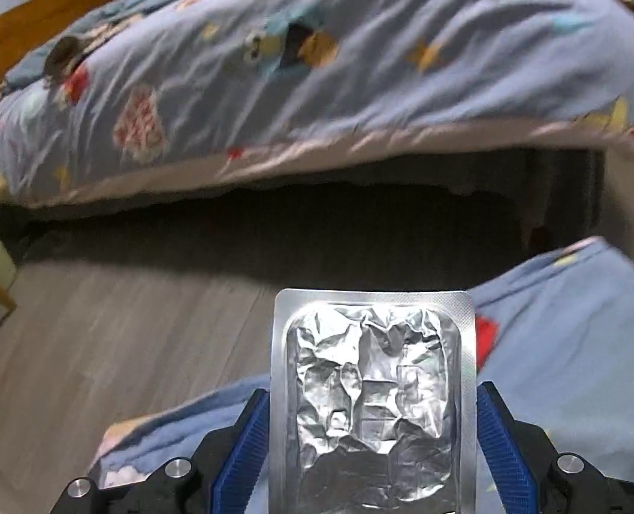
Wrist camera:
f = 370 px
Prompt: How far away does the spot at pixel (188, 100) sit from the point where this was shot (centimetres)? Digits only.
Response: 56.5

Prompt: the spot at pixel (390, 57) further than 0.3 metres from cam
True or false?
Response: True

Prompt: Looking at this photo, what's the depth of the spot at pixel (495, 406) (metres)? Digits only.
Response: 0.088

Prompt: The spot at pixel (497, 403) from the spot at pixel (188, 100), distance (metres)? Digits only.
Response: 0.631

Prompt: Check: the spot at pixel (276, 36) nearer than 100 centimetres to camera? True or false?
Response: True

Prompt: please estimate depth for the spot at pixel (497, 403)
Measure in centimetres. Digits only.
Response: 8.9

